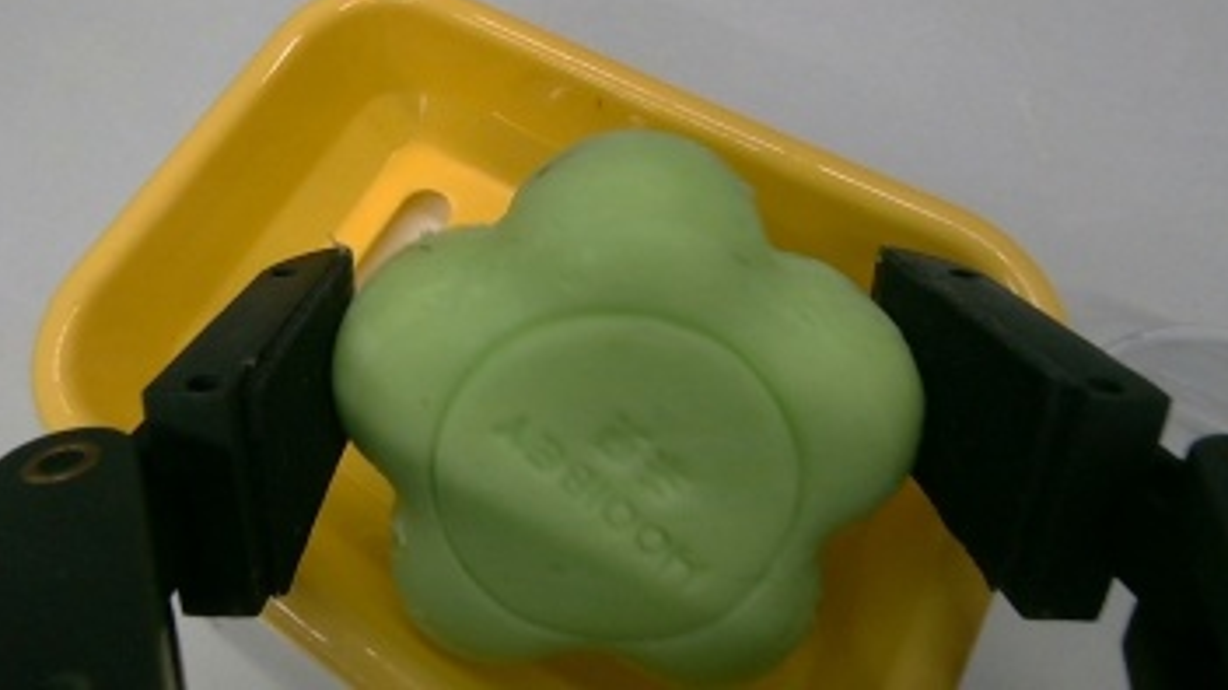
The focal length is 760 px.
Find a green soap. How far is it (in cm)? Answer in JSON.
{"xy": [631, 387], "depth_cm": 6.8}
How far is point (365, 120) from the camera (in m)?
0.14
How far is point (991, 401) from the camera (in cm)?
7.3
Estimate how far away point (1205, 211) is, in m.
0.13
